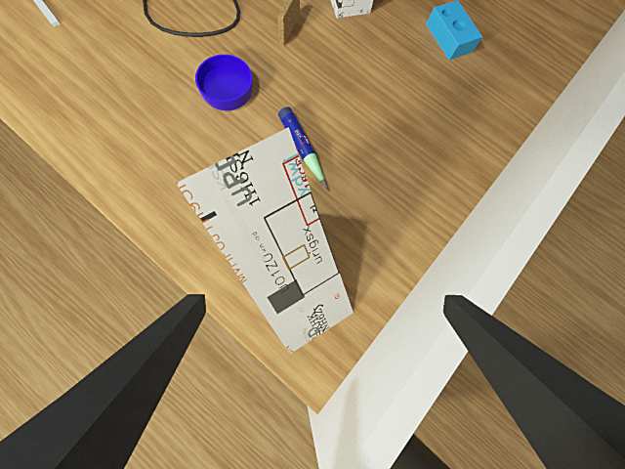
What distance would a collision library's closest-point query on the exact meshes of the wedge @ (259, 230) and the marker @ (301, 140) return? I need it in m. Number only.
0.05
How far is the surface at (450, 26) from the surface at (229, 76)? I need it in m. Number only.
0.29
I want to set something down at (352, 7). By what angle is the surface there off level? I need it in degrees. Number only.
90
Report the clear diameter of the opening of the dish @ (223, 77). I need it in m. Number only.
0.06
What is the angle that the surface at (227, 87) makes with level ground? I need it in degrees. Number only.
0
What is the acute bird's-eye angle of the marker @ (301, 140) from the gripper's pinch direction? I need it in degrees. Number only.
63
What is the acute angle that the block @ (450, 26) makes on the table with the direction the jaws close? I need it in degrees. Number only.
65
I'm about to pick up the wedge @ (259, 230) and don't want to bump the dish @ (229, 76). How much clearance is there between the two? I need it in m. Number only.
0.14
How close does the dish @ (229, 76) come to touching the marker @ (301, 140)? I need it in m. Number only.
0.04
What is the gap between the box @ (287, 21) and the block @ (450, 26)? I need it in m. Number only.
0.18
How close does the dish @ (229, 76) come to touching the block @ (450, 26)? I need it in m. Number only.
0.26
